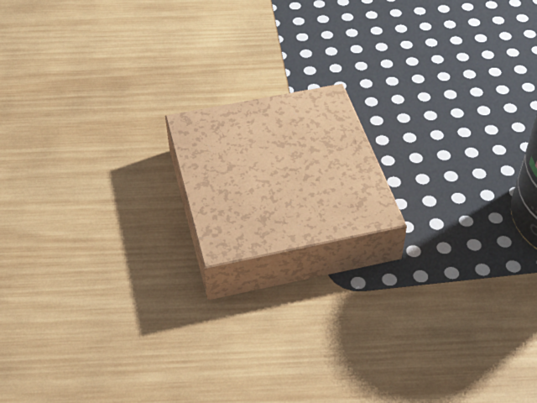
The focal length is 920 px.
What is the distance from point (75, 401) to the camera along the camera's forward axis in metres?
0.457

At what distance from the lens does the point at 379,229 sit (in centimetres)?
48.7

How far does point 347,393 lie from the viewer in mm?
459

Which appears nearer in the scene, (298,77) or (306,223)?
(306,223)

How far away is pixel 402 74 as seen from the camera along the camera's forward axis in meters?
0.611

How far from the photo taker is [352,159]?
1.706ft

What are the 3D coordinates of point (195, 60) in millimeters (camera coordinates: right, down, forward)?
(-50, -96, 622)

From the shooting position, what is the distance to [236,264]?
476 mm

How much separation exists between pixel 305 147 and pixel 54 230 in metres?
0.153

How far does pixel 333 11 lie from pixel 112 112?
178 mm

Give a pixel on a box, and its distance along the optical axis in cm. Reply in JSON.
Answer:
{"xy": [282, 191], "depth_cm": 50.5}

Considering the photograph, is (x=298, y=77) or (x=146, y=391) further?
(x=298, y=77)

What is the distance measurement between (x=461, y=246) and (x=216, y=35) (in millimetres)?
236

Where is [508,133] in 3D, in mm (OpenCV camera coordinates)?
(151, -43, 575)

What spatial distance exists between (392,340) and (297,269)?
0.063m

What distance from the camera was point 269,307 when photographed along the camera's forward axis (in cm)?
49.2

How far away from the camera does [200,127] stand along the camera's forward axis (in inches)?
21.16

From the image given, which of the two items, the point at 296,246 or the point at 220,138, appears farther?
the point at 220,138
